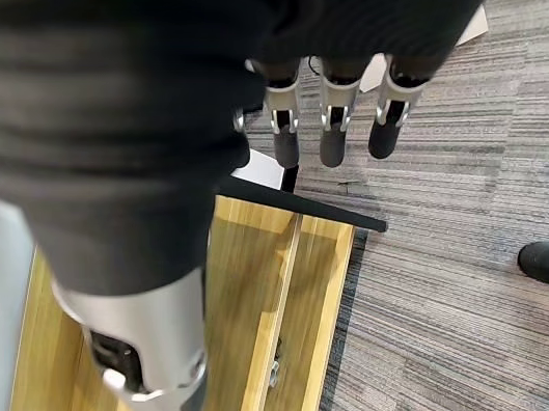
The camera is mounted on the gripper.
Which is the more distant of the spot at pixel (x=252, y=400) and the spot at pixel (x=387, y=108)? The spot at pixel (x=252, y=400) sits farther back.
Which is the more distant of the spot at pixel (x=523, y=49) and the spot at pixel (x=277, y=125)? The spot at pixel (x=523, y=49) sits farther back.
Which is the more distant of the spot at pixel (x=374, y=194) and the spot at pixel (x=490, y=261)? The spot at pixel (x=374, y=194) sits farther back.
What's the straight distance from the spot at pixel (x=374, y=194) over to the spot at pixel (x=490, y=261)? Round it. About 24 cm, straight-line.
